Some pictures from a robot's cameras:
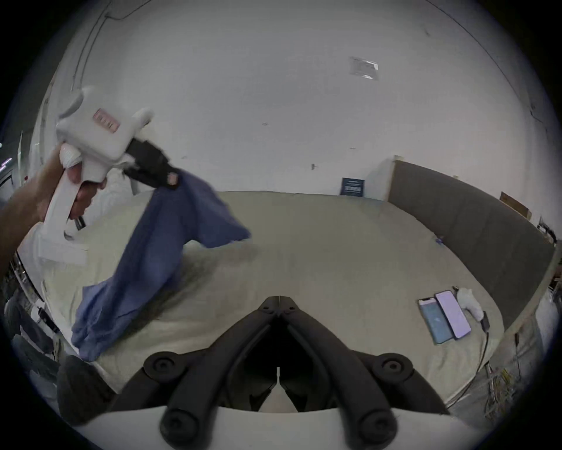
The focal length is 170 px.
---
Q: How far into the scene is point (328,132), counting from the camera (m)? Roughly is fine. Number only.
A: 0.96
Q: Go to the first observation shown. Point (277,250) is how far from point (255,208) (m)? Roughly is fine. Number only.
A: 0.36
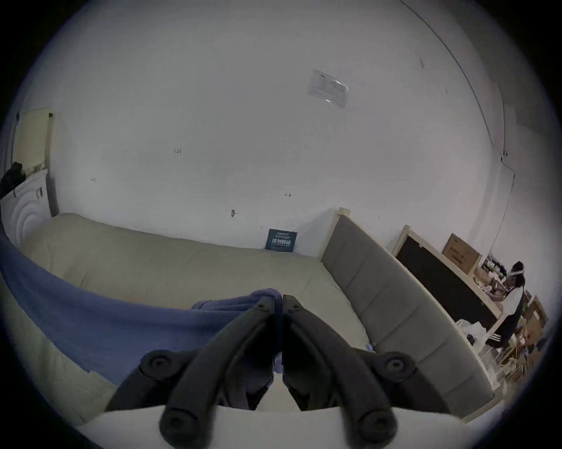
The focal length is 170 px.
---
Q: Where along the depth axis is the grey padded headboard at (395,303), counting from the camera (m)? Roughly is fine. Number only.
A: 0.45
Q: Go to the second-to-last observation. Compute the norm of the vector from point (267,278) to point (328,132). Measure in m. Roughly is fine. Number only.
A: 1.00
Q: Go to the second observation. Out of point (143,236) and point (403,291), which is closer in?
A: point (403,291)
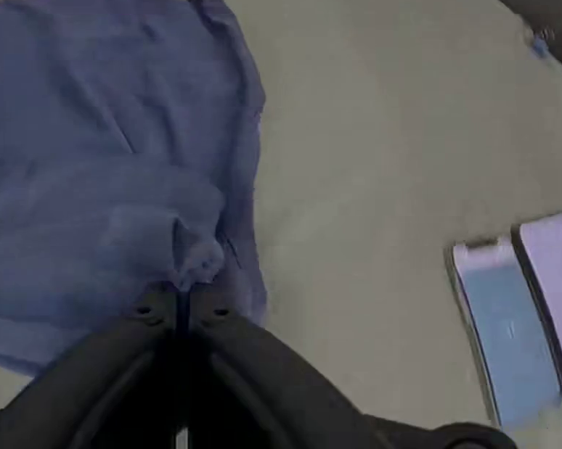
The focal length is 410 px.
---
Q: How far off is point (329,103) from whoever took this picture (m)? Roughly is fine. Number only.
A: 0.36
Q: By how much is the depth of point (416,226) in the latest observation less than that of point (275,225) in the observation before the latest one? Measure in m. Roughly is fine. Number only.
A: 0.64
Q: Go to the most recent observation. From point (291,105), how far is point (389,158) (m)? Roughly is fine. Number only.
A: 0.10
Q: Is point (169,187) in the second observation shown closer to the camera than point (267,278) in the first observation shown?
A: no
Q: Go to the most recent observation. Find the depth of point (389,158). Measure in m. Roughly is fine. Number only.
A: 0.34
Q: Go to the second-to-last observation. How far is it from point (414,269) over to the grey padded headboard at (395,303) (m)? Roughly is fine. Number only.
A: 1.05
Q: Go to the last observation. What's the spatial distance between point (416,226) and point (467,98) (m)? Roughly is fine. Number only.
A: 0.18
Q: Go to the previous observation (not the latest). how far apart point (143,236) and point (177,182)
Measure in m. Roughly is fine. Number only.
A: 0.37
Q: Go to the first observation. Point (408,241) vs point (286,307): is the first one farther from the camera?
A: yes
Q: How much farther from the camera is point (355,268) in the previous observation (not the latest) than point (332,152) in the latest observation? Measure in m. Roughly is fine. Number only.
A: 0.37
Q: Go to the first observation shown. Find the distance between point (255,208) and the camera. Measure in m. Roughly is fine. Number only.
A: 0.82
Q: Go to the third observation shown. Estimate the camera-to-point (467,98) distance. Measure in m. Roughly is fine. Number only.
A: 0.40
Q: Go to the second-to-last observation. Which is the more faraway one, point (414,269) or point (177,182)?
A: point (414,269)
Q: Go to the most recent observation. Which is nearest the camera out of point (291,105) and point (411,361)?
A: point (411,361)
